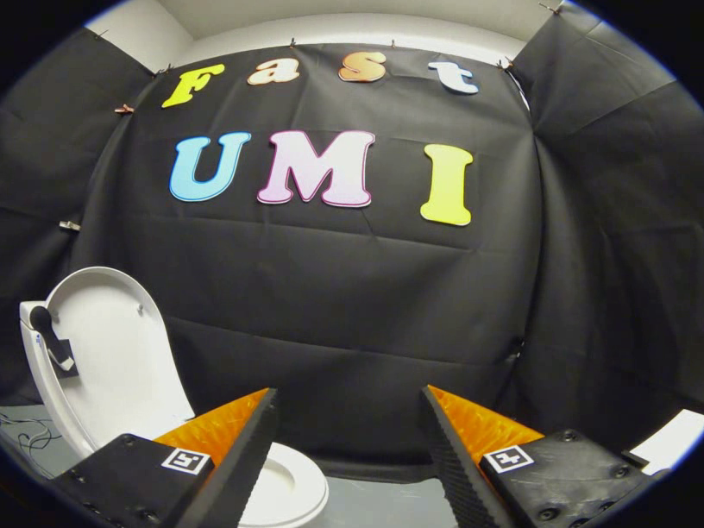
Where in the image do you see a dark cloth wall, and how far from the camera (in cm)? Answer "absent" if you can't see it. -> (x=345, y=304), 77 centimeters
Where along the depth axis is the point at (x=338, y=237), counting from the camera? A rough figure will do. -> approx. 81 centimeters
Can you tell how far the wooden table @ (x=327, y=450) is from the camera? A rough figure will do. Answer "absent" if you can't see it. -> absent
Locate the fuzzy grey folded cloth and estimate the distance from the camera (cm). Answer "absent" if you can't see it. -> absent
